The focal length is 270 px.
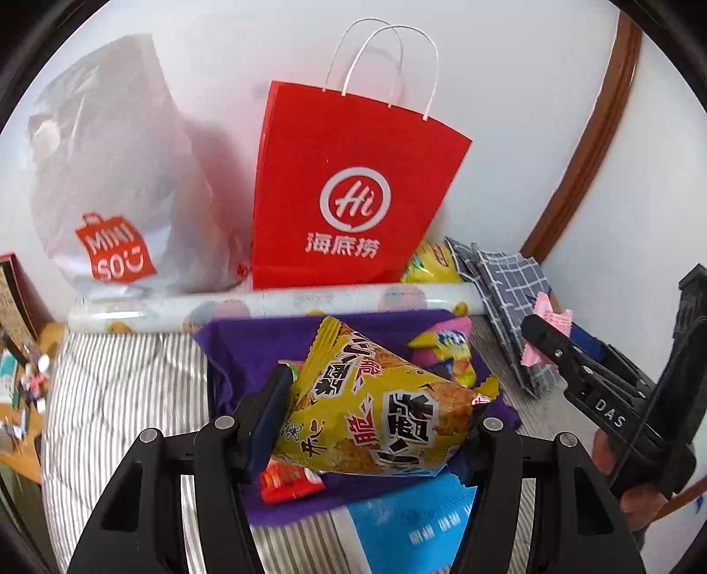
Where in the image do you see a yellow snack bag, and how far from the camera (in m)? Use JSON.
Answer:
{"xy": [376, 411], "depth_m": 0.083}

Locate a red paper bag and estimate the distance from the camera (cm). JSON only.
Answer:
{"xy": [349, 198], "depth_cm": 29.5}

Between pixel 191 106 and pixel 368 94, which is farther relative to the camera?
pixel 368 94

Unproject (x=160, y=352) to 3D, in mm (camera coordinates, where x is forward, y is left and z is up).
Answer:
(250, 231, -60)

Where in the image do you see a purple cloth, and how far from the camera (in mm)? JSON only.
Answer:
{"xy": [248, 349], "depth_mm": 285}

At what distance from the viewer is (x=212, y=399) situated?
212 mm

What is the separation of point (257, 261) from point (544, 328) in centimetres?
31.2

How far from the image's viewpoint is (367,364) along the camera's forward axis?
9.7cm

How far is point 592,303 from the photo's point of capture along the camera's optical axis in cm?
49.0

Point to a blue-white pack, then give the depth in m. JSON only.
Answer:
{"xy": [411, 521], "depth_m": 0.157}

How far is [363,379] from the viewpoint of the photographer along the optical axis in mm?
91

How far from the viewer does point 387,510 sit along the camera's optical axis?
0.533 ft

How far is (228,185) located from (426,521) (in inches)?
17.66

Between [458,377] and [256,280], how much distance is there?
290mm

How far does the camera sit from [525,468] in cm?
6.1

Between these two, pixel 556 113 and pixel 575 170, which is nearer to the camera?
pixel 556 113

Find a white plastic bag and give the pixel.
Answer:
[119,189]

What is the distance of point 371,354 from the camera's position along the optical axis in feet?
0.335

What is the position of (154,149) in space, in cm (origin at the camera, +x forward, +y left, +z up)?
(15.4, 17.3, 12.7)

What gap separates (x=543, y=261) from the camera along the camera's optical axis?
2.055 feet

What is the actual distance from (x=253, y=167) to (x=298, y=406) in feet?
1.137

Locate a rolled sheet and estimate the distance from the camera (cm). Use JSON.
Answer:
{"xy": [274, 304], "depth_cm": 30.1}

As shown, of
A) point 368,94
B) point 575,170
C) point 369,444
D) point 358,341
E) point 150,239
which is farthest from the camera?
point 575,170
